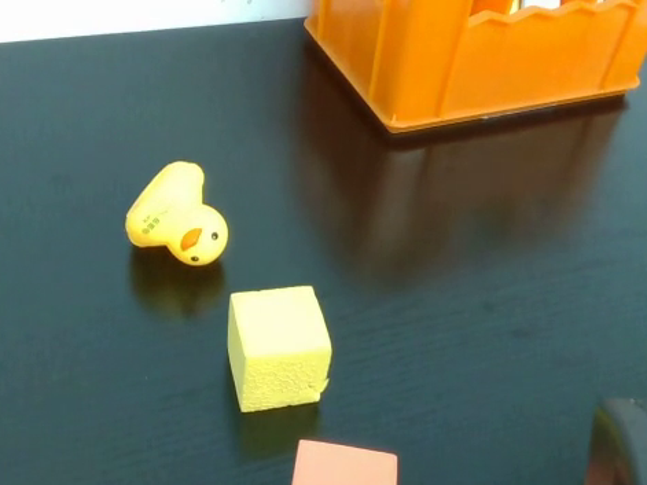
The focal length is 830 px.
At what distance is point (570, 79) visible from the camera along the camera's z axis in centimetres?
54.1

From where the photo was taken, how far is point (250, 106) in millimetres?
516

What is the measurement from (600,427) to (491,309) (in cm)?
30.6

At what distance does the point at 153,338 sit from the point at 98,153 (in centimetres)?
14.1

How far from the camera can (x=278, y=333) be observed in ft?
1.087

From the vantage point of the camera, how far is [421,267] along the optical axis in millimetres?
425

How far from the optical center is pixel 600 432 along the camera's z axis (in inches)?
4.20

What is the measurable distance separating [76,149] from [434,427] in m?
0.252

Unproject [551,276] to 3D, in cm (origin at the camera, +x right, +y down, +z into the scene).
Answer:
(11.9, 1.8, 43.2)

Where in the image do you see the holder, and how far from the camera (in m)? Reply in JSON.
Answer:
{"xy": [502, 47], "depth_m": 0.495}

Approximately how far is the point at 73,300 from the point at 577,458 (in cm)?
23.2

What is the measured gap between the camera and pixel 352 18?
0.520 m

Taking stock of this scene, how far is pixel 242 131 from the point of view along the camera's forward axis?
19.54 inches

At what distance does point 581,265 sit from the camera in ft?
1.449

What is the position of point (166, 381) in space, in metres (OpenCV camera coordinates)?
(-0.066, 0.059, 0.352)

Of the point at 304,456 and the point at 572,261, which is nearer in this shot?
the point at 304,456

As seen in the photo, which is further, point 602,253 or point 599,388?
point 602,253
